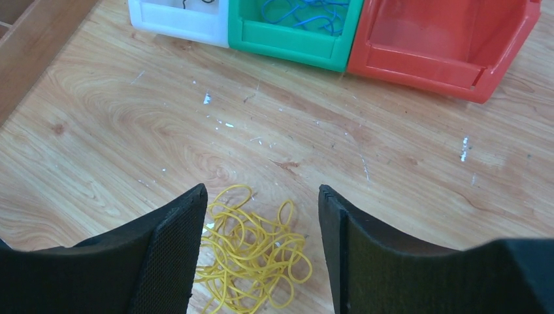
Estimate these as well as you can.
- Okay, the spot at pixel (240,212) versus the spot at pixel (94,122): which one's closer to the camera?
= spot at pixel (240,212)
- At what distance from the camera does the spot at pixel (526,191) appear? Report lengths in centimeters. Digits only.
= 23.1
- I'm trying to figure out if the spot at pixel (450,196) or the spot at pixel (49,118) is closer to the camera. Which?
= spot at pixel (450,196)
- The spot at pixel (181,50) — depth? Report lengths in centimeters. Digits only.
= 32.9
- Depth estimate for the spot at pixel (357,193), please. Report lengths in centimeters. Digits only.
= 24.8
